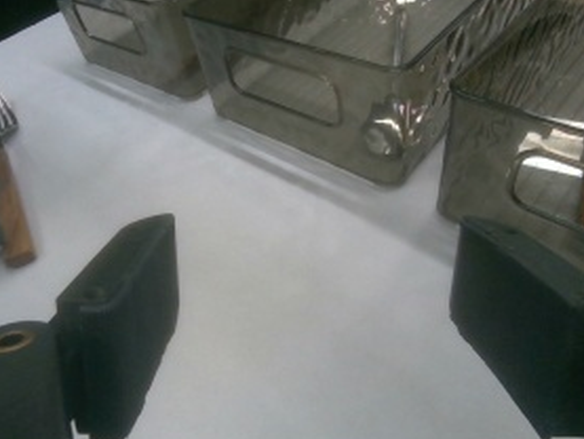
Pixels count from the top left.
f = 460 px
Range to the wooden-handled fork at pixel (5, 186)? 28.7 cm.
Range to pixel (127, 281)? 7.0 cm.
Range to pixel (131, 207)? 27.7 cm.
Range to pixel (159, 13)? 29.3 cm.
Range to pixel (399, 13)? 39.1 cm.
Range to pixel (502, 418)? 17.7 cm.
I'd like the distance from the camera to pixel (471, 150). 20.3 cm.
What distance separates pixel (412, 178) from the camera? 26.5 cm.
